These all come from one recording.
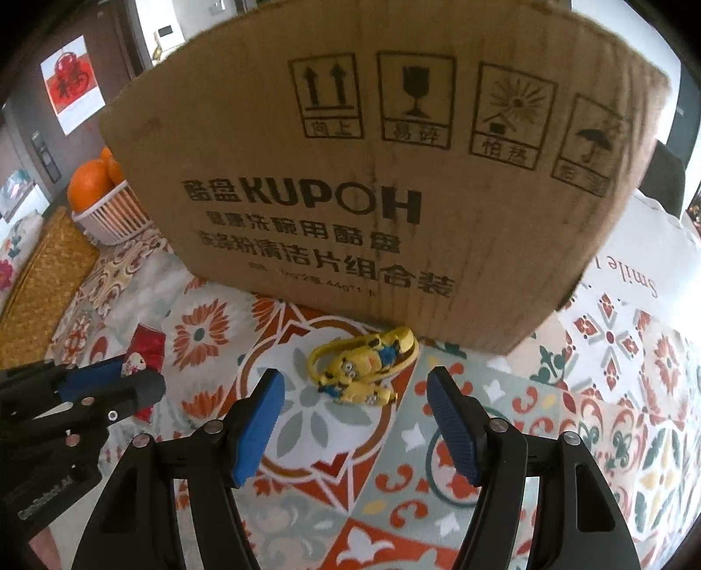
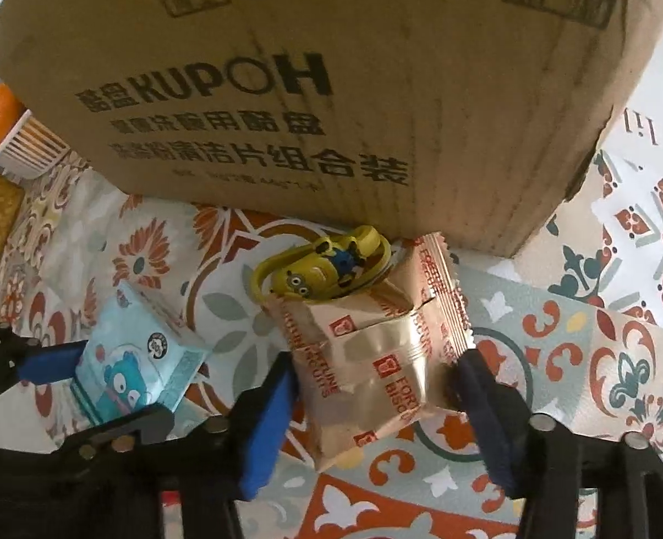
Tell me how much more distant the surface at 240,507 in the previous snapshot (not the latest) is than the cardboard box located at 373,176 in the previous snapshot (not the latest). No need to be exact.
3 cm
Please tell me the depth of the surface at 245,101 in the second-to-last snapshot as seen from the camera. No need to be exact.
6 cm
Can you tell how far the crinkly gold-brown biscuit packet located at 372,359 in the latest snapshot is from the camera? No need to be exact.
9 cm
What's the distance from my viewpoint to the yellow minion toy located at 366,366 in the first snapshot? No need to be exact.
12 cm
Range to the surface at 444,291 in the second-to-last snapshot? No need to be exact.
10 cm
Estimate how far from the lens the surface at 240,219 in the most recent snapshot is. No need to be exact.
16 cm
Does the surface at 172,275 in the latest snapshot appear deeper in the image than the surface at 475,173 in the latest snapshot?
Yes
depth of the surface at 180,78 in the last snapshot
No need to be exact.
7 cm
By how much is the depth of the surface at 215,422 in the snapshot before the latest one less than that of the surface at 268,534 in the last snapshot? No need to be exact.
4 cm
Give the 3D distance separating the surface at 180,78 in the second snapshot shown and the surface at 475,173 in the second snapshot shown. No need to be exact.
8 cm
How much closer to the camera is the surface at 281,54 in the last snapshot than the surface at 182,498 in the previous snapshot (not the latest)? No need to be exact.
4 cm
